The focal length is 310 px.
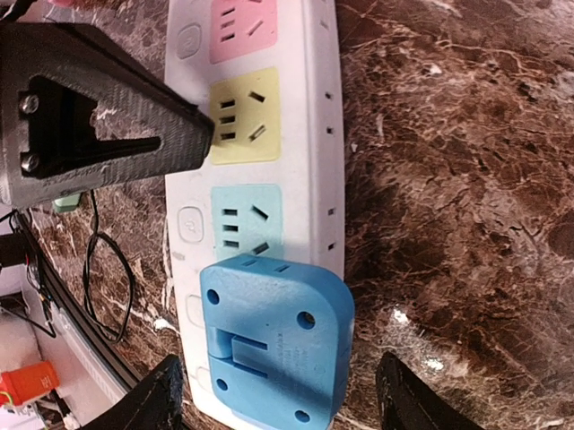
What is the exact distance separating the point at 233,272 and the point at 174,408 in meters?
0.050

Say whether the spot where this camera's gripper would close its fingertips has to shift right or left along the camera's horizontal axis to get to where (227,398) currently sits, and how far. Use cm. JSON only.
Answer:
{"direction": "left", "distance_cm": 2.1}

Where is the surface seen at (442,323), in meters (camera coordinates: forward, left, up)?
(0.106, -0.066, -0.043)

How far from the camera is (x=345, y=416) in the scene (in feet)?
0.442

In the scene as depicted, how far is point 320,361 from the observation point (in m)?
0.084

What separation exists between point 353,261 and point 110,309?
0.821ft

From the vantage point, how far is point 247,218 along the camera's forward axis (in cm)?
11.3

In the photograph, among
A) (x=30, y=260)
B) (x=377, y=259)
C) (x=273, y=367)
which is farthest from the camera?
(x=30, y=260)

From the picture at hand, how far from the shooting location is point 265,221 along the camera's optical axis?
109 mm

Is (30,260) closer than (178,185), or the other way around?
(178,185)

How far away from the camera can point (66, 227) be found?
0.305 m

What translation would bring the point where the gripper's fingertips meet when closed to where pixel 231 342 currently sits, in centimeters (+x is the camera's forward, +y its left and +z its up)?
(1.3, 1.8, 0.5)

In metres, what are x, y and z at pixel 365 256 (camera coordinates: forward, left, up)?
(0.121, -0.035, -0.017)

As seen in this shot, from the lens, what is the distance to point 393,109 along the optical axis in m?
0.107

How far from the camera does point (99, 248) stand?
0.838 ft

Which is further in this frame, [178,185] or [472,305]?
[178,185]

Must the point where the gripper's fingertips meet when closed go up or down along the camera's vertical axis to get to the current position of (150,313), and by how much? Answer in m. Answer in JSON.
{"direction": "down", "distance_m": 0.024}

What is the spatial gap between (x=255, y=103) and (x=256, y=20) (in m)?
0.034

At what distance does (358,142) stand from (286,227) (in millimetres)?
45

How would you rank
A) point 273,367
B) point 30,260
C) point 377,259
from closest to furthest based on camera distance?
point 273,367 → point 377,259 → point 30,260

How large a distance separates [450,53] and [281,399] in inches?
5.50

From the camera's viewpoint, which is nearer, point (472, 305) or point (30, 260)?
point (472, 305)

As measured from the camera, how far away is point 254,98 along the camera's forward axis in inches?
4.11

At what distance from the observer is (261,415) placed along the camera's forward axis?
0.101m

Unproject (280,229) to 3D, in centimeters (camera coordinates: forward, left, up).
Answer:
(10.5, -0.1, -0.5)

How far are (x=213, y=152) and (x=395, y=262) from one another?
8.4 centimetres

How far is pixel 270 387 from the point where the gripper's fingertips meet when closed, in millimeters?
9
